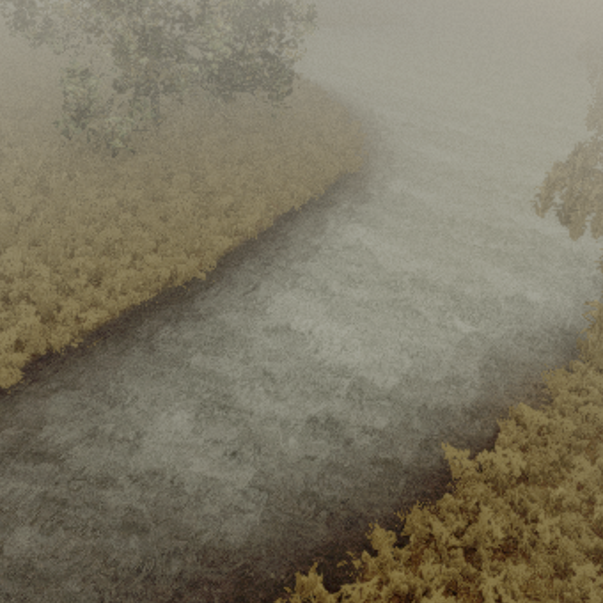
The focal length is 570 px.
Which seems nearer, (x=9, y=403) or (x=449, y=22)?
(x=9, y=403)

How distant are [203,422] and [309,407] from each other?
7.62 feet

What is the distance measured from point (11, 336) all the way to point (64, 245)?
4.50 meters

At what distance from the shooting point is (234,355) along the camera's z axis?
14.0m

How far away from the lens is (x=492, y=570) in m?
10.4

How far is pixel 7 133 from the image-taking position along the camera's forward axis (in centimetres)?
2184

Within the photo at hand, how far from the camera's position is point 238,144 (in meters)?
24.2

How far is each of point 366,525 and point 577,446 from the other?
4887mm

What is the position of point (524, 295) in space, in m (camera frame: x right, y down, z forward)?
(6.64, -0.32, 17.52)

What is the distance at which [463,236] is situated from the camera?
20293 mm

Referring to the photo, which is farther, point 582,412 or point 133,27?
point 133,27

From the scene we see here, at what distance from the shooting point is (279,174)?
2189cm

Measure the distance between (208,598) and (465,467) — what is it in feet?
16.6

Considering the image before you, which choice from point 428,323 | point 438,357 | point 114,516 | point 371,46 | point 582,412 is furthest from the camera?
point 371,46

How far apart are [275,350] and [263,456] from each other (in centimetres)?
314

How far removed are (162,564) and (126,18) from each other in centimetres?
1661

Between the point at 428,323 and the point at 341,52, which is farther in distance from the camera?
the point at 341,52

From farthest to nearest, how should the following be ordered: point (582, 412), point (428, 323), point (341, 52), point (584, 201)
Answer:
point (341, 52) → point (584, 201) → point (428, 323) → point (582, 412)

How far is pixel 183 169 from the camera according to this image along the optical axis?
21381 mm

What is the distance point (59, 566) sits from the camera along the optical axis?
31.8 ft
